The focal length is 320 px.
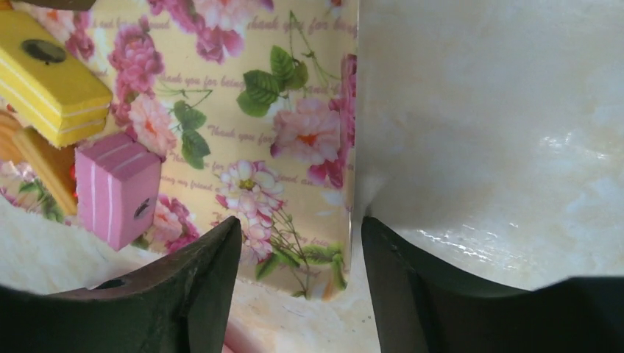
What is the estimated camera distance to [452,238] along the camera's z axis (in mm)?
138

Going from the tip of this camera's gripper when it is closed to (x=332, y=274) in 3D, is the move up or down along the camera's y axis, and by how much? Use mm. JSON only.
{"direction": "down", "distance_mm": 30}

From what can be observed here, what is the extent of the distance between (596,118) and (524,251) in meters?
0.057

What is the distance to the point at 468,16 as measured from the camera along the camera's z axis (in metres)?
0.101

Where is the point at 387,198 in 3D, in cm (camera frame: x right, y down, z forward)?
(3.3, 0.9, 14.2)

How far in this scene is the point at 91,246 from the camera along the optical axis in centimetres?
27.8

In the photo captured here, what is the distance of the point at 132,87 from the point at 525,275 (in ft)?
0.674

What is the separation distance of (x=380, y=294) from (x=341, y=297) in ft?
0.233

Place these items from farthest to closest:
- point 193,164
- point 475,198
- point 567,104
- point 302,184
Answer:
point 193,164, point 302,184, point 475,198, point 567,104

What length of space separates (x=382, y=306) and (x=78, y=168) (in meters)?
0.166

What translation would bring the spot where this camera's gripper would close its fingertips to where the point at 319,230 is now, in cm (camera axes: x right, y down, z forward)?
(0.8, 0.6, 1.3)

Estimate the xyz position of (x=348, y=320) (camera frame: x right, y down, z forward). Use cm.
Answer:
(2.1, 8.4, 18.8)

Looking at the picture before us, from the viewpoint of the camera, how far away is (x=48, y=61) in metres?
0.158

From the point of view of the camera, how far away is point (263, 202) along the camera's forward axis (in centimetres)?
16.7

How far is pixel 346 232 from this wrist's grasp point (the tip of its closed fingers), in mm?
22

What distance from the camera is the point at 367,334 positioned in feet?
0.616

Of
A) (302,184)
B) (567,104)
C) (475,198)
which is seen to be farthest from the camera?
(302,184)

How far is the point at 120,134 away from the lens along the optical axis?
178 millimetres

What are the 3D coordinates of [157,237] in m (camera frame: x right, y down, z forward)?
(-0.104, 0.039, 0.213)

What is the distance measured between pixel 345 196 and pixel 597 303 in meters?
0.111

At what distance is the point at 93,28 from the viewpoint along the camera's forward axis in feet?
0.513

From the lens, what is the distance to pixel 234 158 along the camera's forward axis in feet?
0.527

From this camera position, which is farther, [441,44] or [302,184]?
[302,184]

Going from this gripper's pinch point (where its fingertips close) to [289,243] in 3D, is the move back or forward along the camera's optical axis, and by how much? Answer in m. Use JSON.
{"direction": "forward", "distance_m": 0.026}

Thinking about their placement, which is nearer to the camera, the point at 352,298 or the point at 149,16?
the point at 149,16

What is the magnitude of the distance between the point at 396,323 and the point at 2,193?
33.8cm

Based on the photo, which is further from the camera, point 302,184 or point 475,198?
point 302,184
